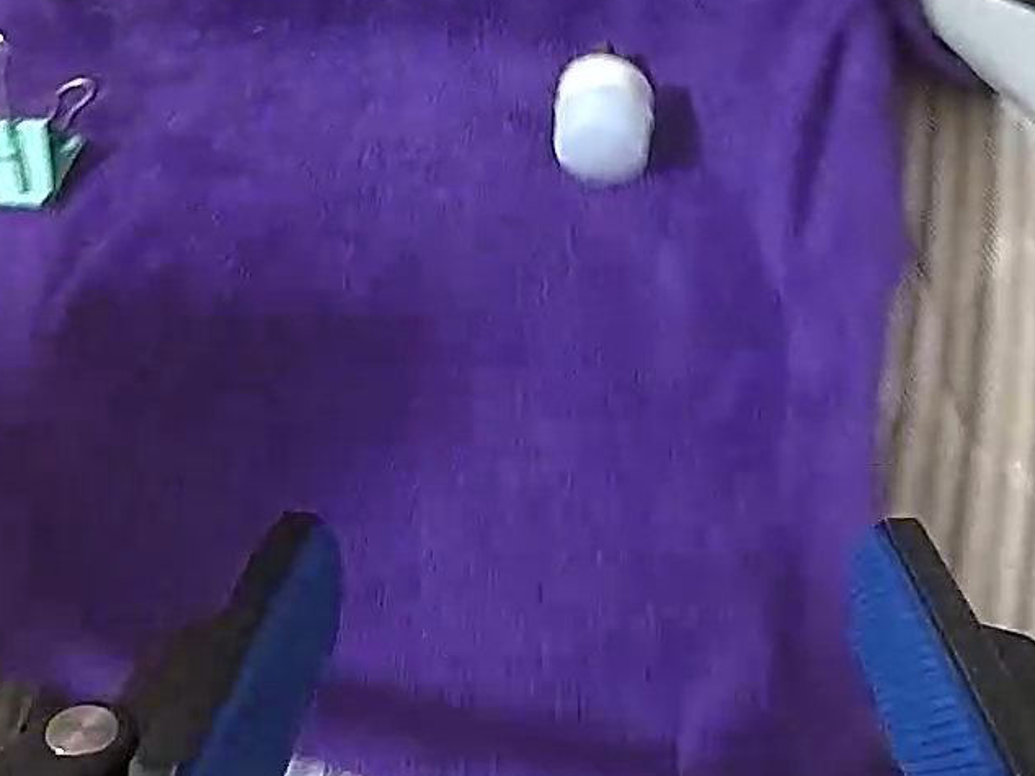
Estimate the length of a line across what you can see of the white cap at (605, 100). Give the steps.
Actual size ≈ 3.2 cm
Edges: (599, 184), (609, 52)
Size in the image = √((609 - 599)² + (184 - 52)²) = 132 px
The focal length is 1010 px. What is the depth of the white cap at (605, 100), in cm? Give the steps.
Depth = focal length × actual size / size in the image = 1010 × 3.2 / 132 = 24.5 cm
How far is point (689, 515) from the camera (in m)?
0.197
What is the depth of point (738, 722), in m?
0.149
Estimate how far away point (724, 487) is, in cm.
19.9
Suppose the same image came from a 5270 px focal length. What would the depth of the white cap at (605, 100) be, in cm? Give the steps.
Depth = focal length × actual size / size in the image = 5270 × 3.2 / 132 = 127.8 cm
